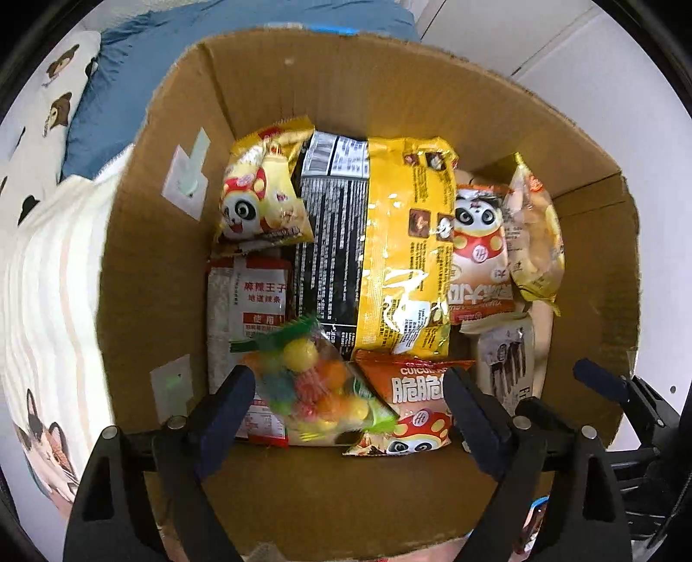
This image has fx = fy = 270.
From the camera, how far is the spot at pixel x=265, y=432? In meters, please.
0.162 m.
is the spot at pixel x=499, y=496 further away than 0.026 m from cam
Yep.
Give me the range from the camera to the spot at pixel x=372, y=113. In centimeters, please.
13.8 cm.
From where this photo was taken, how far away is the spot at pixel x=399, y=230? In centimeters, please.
14.6 cm.
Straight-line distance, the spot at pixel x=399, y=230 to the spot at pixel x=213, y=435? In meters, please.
0.133 m.
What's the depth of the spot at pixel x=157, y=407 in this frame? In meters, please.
0.095 m.
